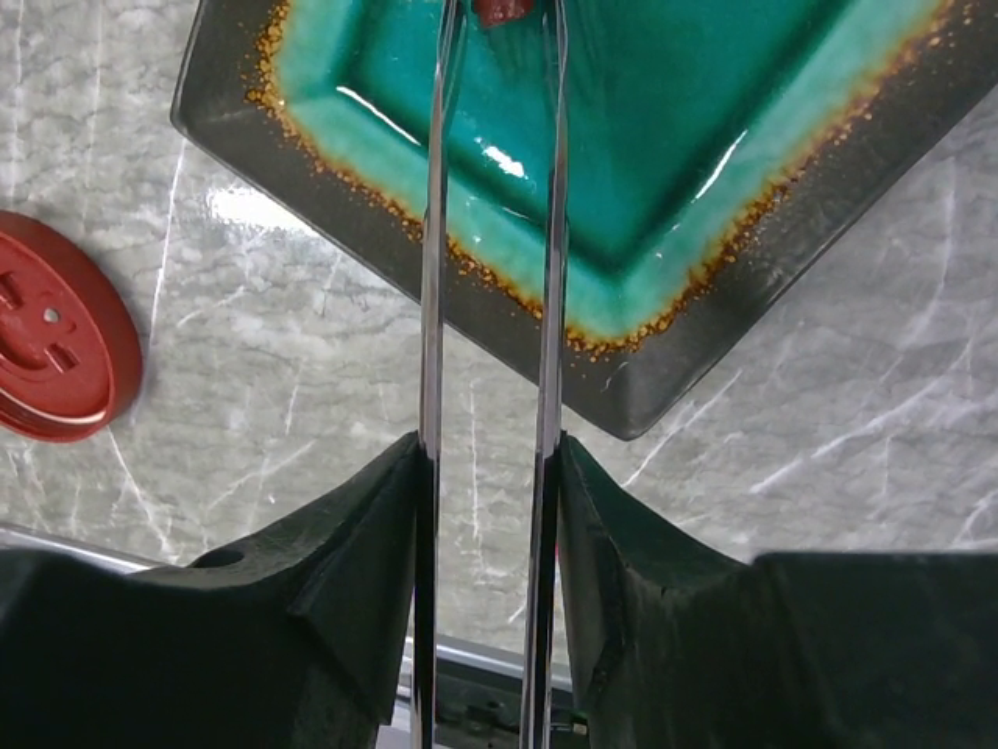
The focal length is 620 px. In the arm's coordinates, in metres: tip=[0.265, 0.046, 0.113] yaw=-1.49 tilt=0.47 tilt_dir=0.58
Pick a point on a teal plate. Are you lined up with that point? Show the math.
Teal plate: at (743, 125)
Going straight down, the gripper lands at: (551, 322)
Error right in the image ≈ 0.056 m
Error up in the image ≈ 0.067 m
Image right, in the arm's axes = (cos(yaw), sin(yaw)) = (cos(-1.49), sin(-1.49)) = (0.081, -0.997)
Image up, in the arm's axes = (-sin(yaw), cos(yaw)) = (0.997, 0.081)
Move = error right × image right + error up × image up = 0.056 × (0.081, -0.997) + 0.067 × (0.997, 0.081) = (0.071, -0.050) m
Goal = tip + move = (0.265, 0.046) + (0.071, -0.050) = (0.336, -0.004) m
Length of the move = √(0.071² + (-0.050)²) = 0.087 m
Lined up (within 0.02 m)? 0.087 ≥ 0.02, so no
